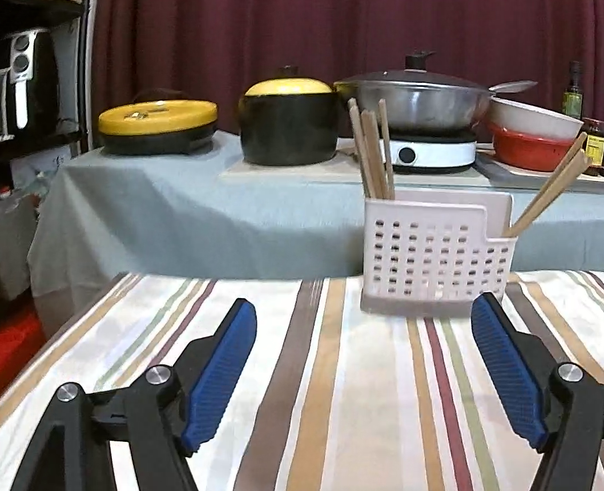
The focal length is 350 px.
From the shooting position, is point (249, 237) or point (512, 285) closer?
point (512, 285)

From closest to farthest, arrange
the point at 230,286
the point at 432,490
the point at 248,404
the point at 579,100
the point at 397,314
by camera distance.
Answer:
the point at 432,490 < the point at 248,404 < the point at 397,314 < the point at 230,286 < the point at 579,100

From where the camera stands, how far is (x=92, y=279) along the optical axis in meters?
0.660

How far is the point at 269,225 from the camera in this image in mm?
572

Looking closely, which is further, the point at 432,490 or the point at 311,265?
the point at 311,265

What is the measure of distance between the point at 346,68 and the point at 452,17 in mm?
368

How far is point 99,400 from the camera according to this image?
0.078 meters

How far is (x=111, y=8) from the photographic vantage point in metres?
0.855

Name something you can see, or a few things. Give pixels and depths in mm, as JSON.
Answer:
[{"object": "caddy", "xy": [436, 260], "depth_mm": 378}]

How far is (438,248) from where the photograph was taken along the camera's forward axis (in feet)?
1.219

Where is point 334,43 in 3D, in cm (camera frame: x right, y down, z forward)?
(7.9, -61.1, 93.3)

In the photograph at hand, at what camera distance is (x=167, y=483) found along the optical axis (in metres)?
0.054

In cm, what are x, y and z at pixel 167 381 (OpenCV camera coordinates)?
(-3.6, 3.5, 8.1)

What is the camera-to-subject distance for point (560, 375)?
65 millimetres

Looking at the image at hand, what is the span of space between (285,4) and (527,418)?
3.688ft

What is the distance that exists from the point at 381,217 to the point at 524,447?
0.911 feet

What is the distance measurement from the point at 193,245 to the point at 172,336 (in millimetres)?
256

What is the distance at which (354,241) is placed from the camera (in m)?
0.552
